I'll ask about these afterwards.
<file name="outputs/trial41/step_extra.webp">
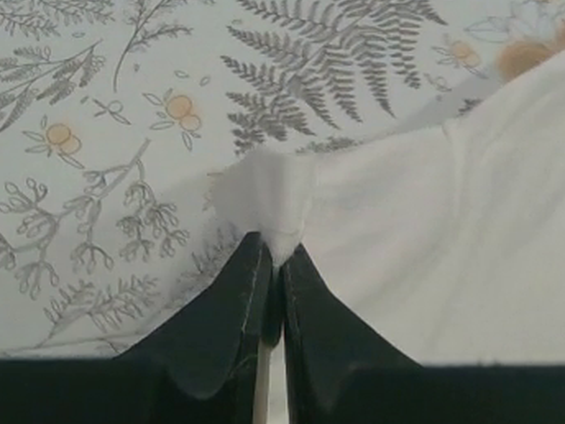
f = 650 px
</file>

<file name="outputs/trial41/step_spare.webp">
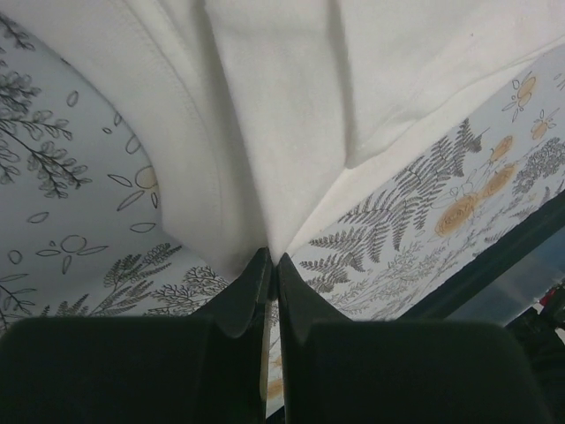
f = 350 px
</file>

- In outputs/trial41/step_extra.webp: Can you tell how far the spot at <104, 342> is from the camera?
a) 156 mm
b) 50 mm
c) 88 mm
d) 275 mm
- d
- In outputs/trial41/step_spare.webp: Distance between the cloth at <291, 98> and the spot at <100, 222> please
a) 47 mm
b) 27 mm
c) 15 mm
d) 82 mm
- d
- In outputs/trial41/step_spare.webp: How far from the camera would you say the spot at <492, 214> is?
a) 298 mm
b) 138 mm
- a
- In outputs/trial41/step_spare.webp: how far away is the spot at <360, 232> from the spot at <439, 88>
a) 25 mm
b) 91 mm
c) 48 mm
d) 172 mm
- b
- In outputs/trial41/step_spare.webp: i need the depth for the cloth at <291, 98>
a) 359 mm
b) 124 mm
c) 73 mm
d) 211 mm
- b
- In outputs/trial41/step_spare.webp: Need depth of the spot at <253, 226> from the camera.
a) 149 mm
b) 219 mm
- a
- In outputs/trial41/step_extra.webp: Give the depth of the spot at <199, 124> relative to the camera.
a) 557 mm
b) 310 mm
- b
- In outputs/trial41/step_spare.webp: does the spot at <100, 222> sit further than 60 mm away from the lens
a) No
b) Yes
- b
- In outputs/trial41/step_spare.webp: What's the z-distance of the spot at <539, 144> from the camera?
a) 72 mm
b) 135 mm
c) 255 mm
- c
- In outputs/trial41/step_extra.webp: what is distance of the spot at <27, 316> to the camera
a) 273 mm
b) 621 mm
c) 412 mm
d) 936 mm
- a
